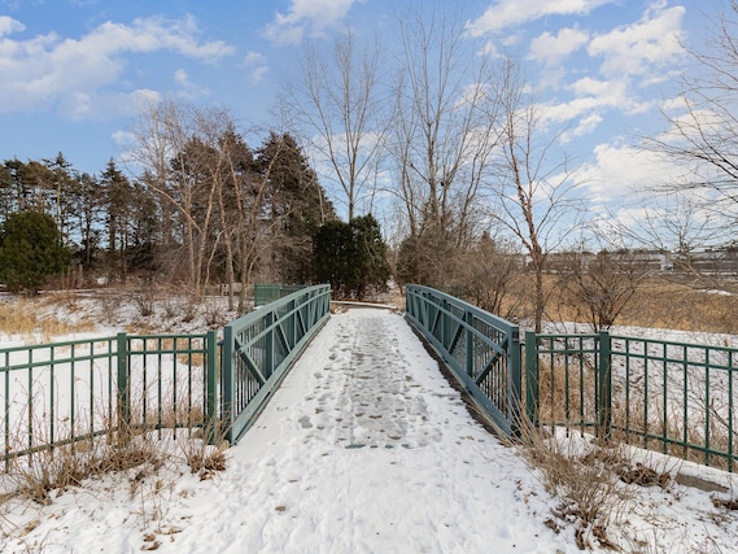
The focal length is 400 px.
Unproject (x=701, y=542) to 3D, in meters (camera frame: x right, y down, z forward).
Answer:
(2.04, 1.64, 2.47)

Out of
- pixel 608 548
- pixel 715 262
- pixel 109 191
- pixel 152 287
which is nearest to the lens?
pixel 608 548

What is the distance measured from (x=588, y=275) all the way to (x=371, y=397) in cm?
975

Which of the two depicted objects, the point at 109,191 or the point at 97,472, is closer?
the point at 97,472

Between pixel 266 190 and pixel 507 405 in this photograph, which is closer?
pixel 507 405

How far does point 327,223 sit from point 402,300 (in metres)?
6.78

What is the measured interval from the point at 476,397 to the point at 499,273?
1039cm

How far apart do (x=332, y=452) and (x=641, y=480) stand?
2.52m

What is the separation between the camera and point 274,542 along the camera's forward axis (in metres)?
2.43

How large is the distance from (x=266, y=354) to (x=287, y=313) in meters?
1.32

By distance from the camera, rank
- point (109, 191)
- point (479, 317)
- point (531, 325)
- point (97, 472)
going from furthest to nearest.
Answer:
point (109, 191)
point (531, 325)
point (479, 317)
point (97, 472)

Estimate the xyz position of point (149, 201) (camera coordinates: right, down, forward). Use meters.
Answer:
(-17.82, -6.12, 31.98)

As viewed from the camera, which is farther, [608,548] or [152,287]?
[152,287]

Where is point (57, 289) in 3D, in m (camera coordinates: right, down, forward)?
(-20.07, 0.83, 25.28)

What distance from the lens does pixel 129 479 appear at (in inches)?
121

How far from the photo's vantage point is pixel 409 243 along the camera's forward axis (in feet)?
75.8

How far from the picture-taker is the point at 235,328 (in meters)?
3.84

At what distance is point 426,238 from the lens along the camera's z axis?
842 inches

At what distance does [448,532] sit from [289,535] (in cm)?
101

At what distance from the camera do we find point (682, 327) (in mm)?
12516

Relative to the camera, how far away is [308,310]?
8949mm

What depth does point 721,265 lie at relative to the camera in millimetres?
6948

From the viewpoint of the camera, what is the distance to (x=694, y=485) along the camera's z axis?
10.1 ft
